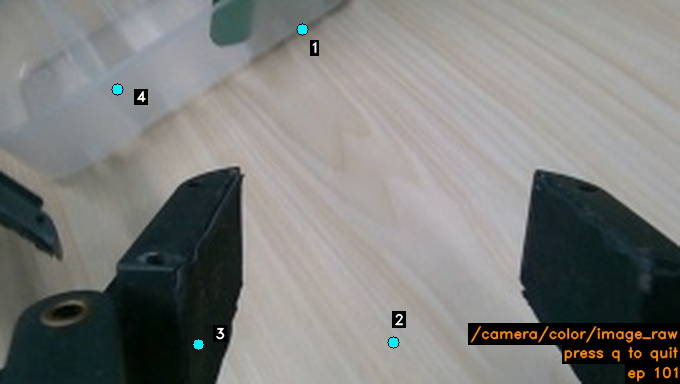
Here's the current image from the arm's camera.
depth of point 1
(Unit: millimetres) about 325 mm
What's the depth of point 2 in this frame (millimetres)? about 214 mm
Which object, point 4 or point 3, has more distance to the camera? point 4
